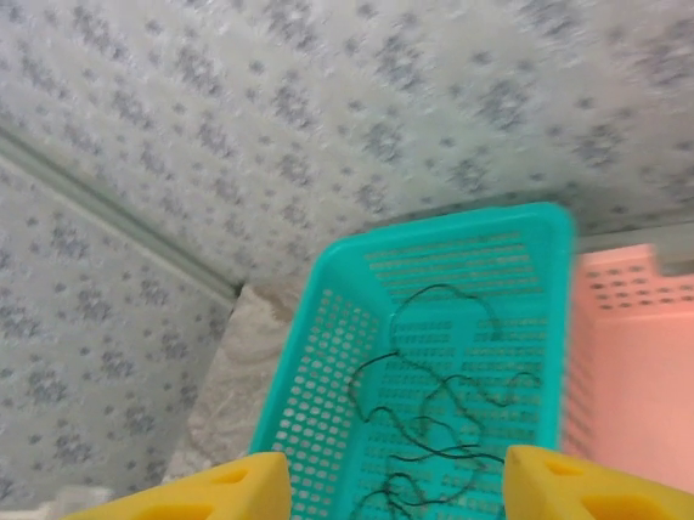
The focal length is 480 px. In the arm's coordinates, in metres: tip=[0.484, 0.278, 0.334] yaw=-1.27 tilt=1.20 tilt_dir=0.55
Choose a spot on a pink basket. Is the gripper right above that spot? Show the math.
Pink basket: pixel (673, 365)
Going straight down, the gripper lands: below the image
Offset right in the image ≈ 0.065 m
Offset up in the image ≈ 0.151 m
Image right, in the arm's axes = (cos(yaw), sin(yaw)) = (cos(-1.27), sin(-1.27)) = (0.296, -0.955)
Image up, in the arm's axes = (-sin(yaw), cos(yaw)) = (0.955, 0.296)
Move = offset right × image right + offset up × image up = 0.065 × (0.296, -0.955) + 0.151 × (0.955, 0.296) = (0.163, -0.017) m
Target = tip + move = (0.484, 0.278) + (0.163, -0.017) = (0.647, 0.261) m
Length of the move = √(0.163² + (-0.017)²) = 0.164 m
Lined up (within 0.02 m)? 0.164 ≥ 0.02, so no
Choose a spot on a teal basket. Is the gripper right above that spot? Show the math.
Teal basket: pixel (506, 258)
Going straight down, the gripper lands: below the image
Offset right in the image ≈ -0.027 m
Offset up in the image ≈ 0.258 m
Image right, in the arm's axes = (cos(yaw), sin(yaw)) = (cos(-1.27), sin(-1.27)) = (0.296, -0.955)
Image up, in the arm's axes = (-sin(yaw), cos(yaw)) = (0.955, 0.296)
Move = offset right × image right + offset up × image up = -0.027 × (0.296, -0.955) + 0.258 × (0.955, 0.296) = (0.238, 0.102) m
Target = tip + move = (0.484, 0.278) + (0.238, 0.102) = (0.722, 0.380) m
Length of the move = √(0.238² + 0.102²) = 0.259 m
Lined up (within 0.02 m)? 0.259 ≥ 0.02, so no
